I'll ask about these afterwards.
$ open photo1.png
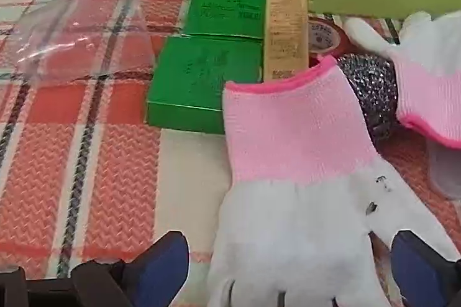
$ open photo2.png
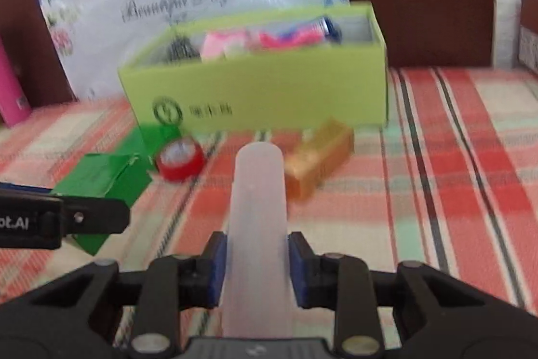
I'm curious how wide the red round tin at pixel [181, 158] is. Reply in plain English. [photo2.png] The real width of the red round tin at pixel [181, 158] is roughly 1.9 inches.
